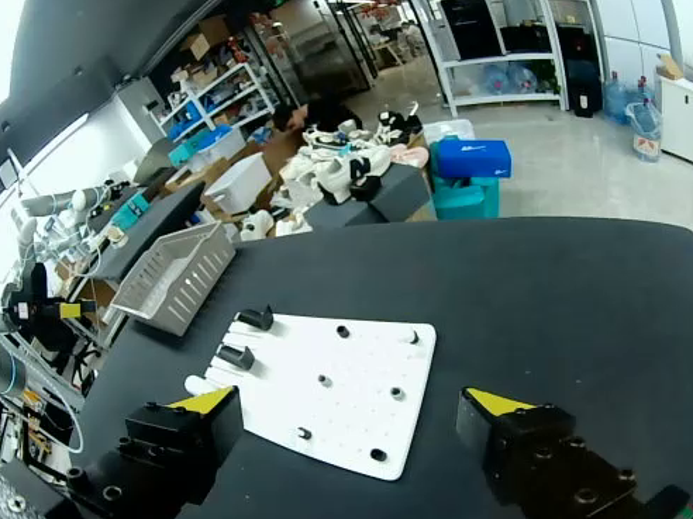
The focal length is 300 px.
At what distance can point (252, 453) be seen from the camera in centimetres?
26.5

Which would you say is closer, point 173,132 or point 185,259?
point 185,259

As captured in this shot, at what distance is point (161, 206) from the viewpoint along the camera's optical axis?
5.185 feet

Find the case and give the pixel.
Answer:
(197, 383)

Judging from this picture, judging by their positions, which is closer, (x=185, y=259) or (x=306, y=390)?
(x=306, y=390)

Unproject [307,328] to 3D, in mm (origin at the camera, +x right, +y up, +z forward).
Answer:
(-48, -84, 355)

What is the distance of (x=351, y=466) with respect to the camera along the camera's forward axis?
0.21 m

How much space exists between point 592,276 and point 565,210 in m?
1.39

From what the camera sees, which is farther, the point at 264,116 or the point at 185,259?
the point at 264,116

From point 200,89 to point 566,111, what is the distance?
435.6 centimetres

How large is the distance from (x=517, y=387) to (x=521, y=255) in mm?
163

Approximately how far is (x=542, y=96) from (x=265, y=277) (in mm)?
3008

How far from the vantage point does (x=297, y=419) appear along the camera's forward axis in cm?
27.0

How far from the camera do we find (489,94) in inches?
95.11

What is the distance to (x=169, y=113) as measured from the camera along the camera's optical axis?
4.06 m

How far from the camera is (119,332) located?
226.9 cm

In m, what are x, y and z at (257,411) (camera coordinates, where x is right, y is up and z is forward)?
(-0.103, -0.171, 0.295)

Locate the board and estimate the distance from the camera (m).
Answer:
(359, 353), 0.299 m

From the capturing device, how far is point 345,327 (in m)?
0.32
